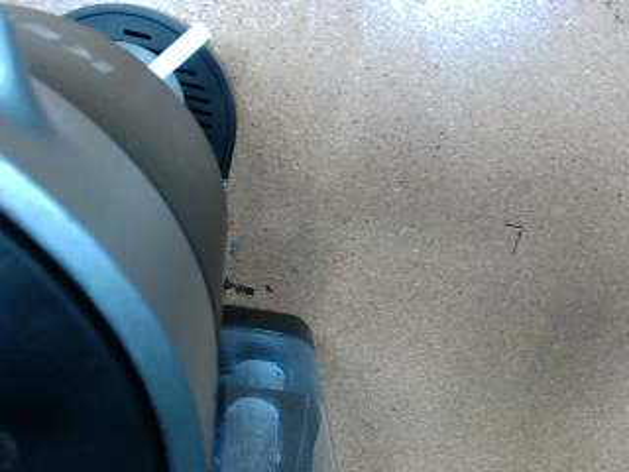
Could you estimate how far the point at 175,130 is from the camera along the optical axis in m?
0.139

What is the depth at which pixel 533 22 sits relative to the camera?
1.208 feet

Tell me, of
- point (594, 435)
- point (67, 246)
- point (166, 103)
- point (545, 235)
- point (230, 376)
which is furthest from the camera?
point (594, 435)

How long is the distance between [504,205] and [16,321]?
0.374 metres

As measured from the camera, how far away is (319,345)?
0.428 meters

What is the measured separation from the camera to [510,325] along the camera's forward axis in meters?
0.441

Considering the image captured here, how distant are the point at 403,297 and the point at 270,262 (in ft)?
0.322

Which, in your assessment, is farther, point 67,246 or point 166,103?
point 166,103

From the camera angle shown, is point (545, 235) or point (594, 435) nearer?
point (545, 235)

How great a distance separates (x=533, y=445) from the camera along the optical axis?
48.2 cm

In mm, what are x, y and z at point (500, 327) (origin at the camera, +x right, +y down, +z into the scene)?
(128, 68, 440)

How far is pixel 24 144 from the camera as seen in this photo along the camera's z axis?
0.230 ft

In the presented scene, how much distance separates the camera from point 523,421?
18.61 inches

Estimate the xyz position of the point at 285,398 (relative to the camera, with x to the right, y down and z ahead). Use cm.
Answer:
(-2.2, 9.2, 33.8)

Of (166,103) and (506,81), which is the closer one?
(166,103)

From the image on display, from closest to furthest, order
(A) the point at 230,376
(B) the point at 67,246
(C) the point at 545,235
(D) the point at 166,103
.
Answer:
1. (B) the point at 67,246
2. (D) the point at 166,103
3. (A) the point at 230,376
4. (C) the point at 545,235

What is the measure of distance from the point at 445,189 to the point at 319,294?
0.111 metres

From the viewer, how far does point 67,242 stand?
0.068 meters

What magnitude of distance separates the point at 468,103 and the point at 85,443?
1.132 ft

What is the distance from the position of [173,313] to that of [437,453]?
1.439 feet

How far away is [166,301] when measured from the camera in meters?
0.080

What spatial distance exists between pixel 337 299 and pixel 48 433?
34.6cm

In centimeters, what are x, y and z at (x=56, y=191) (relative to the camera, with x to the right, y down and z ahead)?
(-3.0, -0.5, 6.8)
